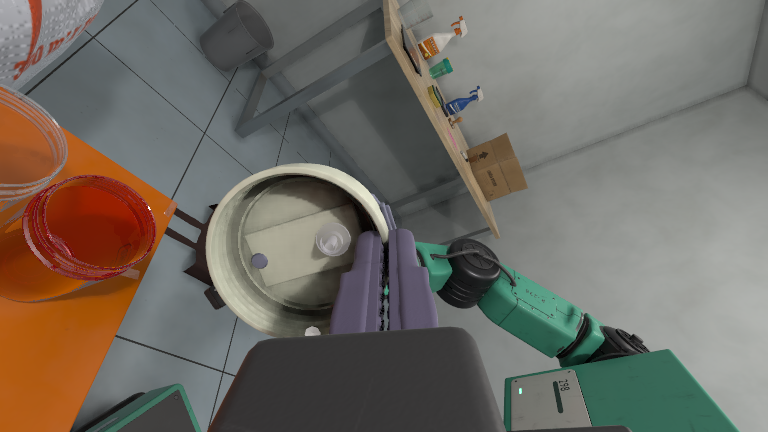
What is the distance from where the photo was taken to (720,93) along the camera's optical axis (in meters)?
2.344

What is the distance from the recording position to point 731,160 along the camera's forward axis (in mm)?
2089

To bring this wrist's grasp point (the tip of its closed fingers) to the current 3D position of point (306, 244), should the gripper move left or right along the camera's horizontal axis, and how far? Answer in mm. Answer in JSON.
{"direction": "left", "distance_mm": 40}

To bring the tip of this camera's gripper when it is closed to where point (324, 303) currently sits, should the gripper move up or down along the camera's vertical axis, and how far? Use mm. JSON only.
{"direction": "down", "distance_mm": 32}

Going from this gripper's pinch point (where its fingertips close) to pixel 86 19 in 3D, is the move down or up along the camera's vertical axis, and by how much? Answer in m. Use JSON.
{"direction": "up", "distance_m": 0.335}

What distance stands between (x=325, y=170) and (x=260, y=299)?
0.080 meters

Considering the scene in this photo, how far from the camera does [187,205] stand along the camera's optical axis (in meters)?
1.337

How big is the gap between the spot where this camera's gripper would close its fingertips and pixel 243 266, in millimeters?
76

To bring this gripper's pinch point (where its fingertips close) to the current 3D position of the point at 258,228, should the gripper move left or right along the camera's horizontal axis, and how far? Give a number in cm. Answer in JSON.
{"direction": "left", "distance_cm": 6.4}

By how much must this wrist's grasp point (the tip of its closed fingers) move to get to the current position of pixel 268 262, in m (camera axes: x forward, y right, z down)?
(0.013, -0.060, 0.009)

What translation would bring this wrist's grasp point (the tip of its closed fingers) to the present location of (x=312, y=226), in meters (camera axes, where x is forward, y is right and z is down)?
(0.008, -0.036, -0.009)

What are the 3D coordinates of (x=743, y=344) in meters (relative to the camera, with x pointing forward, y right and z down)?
(1.623, 1.635, 0.585)

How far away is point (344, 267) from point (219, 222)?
0.063m

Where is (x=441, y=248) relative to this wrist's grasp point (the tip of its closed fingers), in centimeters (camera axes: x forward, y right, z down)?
(40.6, 9.1, 3.8)

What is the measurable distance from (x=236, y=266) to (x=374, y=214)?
81 mm

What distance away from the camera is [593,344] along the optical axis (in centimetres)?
51.4

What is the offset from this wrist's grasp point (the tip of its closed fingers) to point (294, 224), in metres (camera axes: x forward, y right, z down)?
(0.008, -0.045, -0.010)

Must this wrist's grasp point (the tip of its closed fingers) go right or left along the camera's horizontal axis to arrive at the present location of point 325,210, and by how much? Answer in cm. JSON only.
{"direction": "left", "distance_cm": 3.0}

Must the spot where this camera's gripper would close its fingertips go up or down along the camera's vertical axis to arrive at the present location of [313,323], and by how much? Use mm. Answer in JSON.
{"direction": "down", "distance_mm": 40}

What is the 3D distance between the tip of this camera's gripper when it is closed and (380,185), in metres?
2.741
